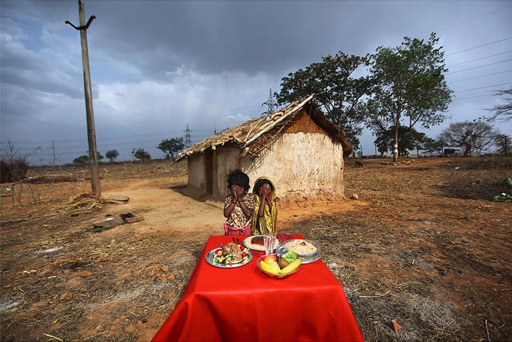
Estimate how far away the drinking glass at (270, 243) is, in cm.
222.7
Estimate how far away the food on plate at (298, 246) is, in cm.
233.2
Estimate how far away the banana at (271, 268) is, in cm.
188.2
